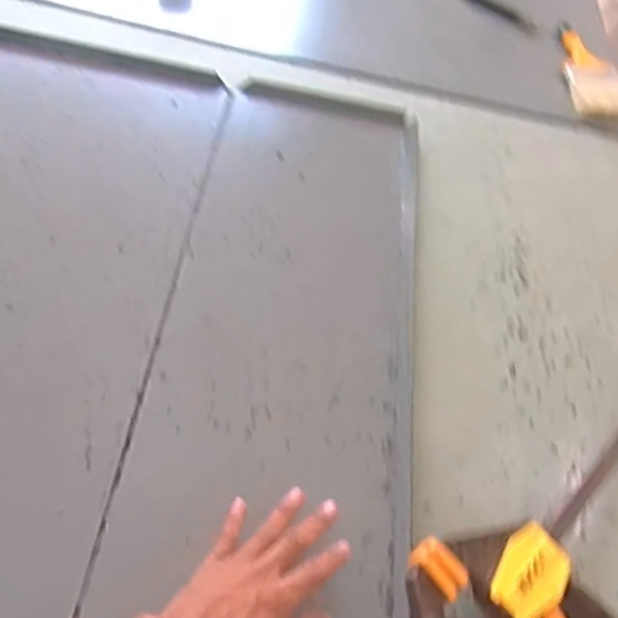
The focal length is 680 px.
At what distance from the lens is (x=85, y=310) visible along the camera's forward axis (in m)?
0.67

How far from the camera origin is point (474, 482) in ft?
2.15

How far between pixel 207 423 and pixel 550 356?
381 millimetres

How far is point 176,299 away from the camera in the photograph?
701mm

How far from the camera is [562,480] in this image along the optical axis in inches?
26.10

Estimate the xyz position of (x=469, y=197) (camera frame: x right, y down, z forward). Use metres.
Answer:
(0.205, -0.144, 0.872)

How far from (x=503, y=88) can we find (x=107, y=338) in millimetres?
783

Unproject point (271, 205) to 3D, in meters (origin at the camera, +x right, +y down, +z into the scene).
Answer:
(-0.045, -0.123, 0.802)

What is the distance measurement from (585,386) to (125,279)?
496mm

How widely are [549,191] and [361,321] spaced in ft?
1.24

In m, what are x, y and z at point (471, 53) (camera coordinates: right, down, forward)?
(0.272, -0.429, 1.130)

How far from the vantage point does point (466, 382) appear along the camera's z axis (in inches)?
28.19

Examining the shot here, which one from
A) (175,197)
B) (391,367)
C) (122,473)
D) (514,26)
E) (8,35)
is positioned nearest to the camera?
(122,473)

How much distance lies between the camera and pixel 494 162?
92.2cm

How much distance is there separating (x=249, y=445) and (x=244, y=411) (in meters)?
0.03

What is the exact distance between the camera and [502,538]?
22.78 inches

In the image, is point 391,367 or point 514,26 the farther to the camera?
point 514,26

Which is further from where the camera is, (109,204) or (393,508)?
(109,204)

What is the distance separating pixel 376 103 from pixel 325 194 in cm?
21.8

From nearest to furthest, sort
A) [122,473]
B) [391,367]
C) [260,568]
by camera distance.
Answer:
[260,568], [122,473], [391,367]

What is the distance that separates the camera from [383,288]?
0.73 metres

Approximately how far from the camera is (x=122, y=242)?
2.380ft

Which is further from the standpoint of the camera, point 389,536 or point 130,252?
point 130,252
